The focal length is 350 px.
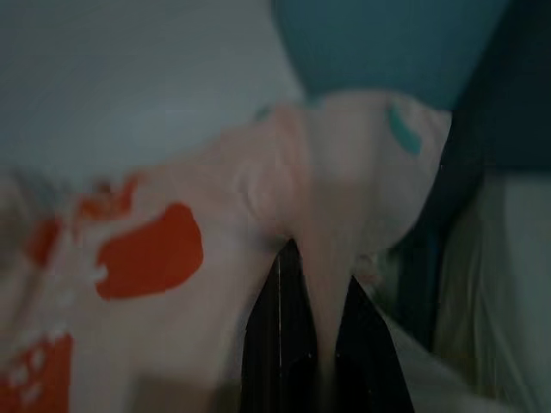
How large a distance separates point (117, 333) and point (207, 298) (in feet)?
0.113

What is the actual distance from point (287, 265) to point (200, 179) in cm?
5.5

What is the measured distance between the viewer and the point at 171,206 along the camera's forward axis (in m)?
0.135

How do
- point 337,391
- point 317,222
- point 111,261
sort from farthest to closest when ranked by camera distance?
point 111,261
point 317,222
point 337,391

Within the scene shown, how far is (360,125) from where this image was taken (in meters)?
0.123

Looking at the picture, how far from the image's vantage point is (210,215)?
4.81 inches

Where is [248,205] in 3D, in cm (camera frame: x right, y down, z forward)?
(-0.9, 0.1, 11.3)

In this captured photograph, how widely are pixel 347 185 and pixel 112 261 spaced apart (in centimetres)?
8.9

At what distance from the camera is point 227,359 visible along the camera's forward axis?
8.1cm

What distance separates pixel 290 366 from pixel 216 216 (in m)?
0.064

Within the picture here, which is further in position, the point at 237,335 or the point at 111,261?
the point at 111,261

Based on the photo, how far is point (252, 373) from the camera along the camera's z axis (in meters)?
0.071

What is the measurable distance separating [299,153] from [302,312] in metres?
0.063

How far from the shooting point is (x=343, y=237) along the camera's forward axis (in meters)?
0.086

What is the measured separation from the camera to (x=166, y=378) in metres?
0.098

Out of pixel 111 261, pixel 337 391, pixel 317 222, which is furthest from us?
pixel 111 261

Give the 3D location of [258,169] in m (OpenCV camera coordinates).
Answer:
(-0.006, -0.012, 0.123)

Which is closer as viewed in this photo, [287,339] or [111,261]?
[287,339]

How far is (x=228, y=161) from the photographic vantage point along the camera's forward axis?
12.7cm

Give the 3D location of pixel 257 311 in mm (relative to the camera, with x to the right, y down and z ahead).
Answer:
(-4, 26, 81)

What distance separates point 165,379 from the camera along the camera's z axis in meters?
0.098

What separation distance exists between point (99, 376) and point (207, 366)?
4.2 cm
